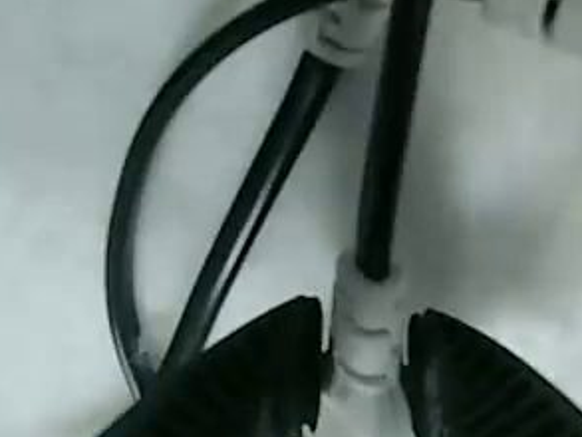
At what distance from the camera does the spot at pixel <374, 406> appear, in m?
About 0.122 m.
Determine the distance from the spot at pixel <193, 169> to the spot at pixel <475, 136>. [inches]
Roughly 1.6 in in a straight line.
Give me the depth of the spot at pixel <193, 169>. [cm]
Maybe 13.0 cm.
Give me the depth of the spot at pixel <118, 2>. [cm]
Approximately 12.1 cm.
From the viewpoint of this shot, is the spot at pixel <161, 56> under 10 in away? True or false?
True.
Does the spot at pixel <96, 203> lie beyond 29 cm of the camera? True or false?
False.
